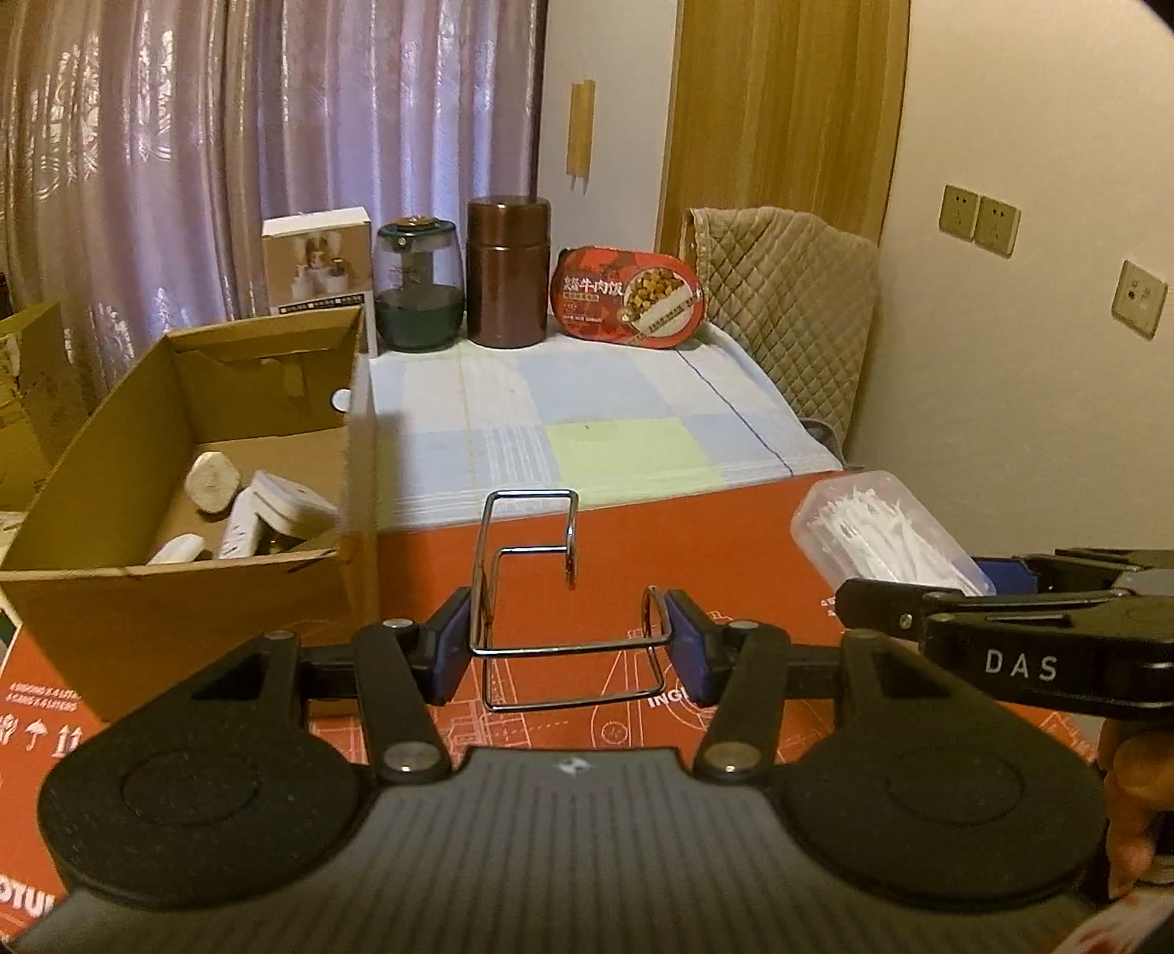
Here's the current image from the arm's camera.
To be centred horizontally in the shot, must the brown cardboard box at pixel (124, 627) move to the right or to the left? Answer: right
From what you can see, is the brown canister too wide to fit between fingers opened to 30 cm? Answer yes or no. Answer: No
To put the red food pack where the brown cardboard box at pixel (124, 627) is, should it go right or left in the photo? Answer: left
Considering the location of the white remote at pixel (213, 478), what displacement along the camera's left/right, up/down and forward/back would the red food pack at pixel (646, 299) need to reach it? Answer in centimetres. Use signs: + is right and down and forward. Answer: [-40.4, 23.9, -32.8]
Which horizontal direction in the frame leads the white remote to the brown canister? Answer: right
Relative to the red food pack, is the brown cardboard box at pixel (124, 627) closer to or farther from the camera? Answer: closer
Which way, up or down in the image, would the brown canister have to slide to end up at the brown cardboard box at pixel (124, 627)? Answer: down
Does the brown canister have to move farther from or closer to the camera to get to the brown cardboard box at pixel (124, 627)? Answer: closer
